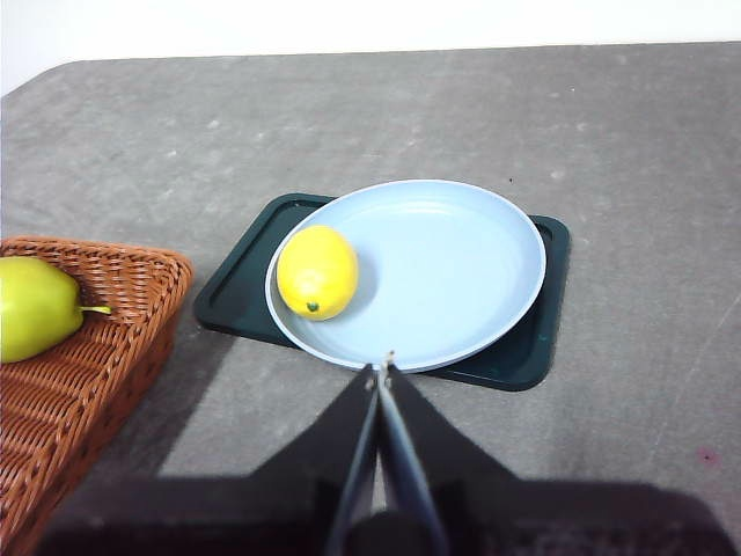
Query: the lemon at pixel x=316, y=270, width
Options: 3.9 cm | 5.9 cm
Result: 5.9 cm
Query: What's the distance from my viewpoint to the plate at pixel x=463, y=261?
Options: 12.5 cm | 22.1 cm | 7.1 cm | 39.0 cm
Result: 39.0 cm
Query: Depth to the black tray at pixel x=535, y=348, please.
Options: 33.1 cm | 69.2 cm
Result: 33.1 cm
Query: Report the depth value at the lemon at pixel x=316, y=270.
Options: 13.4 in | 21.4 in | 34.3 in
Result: 13.4 in
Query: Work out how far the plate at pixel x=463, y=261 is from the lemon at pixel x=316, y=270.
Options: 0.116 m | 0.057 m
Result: 0.116 m
